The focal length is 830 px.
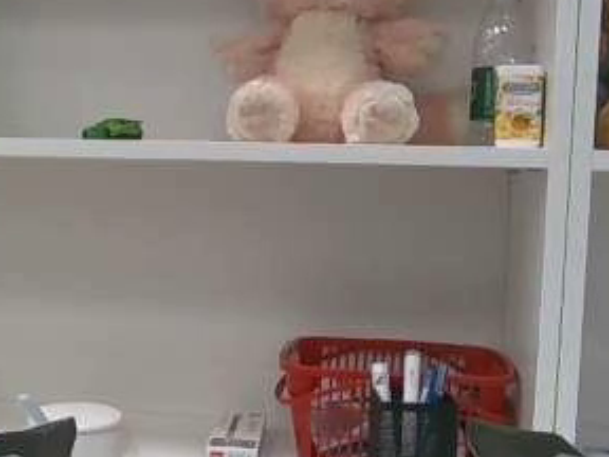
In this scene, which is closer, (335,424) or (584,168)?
(584,168)

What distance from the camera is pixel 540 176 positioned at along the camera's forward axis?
826 mm

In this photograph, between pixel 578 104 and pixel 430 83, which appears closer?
pixel 578 104

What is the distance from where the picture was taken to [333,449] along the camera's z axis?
0.89m

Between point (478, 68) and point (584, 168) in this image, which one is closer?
point (584, 168)

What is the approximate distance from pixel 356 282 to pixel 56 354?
0.41m

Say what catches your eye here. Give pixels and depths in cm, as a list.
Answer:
- tiny green toy car (113, 125): 84.4 cm
- black pen holder (411, 449): 77.3 cm

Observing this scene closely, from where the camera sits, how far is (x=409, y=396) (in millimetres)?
824

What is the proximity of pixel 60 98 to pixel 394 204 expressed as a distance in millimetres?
452

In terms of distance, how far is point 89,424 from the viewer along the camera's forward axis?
0.70 meters

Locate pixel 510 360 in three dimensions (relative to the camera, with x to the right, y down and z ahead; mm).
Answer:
(230, 149, 949)

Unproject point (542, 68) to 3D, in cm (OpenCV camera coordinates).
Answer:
(22.3, -15.0, 80.4)

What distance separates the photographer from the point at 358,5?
0.91m

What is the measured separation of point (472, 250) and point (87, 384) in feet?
1.73

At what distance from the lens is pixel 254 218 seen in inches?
41.29

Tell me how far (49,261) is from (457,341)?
1.759 feet

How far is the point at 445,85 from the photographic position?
1004mm

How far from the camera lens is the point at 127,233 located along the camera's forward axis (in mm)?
1065
